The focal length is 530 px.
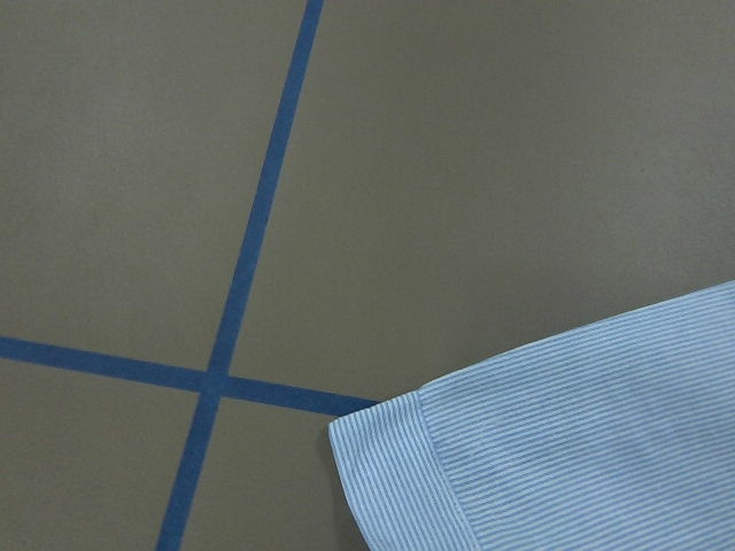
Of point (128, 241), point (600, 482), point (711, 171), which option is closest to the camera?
point (600, 482)

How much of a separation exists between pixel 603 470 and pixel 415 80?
22.9cm

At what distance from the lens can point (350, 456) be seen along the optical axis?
0.233 m

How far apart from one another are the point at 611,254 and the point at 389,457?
15.7 cm

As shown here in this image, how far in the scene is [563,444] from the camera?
9.51 inches

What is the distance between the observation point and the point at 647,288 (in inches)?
10.84

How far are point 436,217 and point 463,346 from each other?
0.230 ft

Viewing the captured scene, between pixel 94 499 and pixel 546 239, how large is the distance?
0.811 feet

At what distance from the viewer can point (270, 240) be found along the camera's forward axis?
0.275 m

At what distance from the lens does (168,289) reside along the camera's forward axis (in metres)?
0.263

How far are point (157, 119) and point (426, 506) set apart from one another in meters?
0.243

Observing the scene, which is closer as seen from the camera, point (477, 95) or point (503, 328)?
point (503, 328)

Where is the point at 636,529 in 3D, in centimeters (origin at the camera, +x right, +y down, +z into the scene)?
(11.7, 10.9, 23.1)

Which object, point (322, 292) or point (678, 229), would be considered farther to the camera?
point (678, 229)

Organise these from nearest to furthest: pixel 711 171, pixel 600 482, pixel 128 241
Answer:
pixel 600 482
pixel 128 241
pixel 711 171

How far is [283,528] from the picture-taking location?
228mm

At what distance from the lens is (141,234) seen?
27.3cm

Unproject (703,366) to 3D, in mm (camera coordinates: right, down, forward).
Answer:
(163, 43, 260)

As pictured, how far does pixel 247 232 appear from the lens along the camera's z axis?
0.276 meters

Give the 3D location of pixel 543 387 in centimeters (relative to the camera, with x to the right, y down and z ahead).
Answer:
(8.2, 5.1, 25.1)

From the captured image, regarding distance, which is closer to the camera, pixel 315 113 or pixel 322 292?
pixel 322 292

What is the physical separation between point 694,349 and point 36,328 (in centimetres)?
31.9

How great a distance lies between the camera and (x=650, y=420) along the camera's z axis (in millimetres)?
249
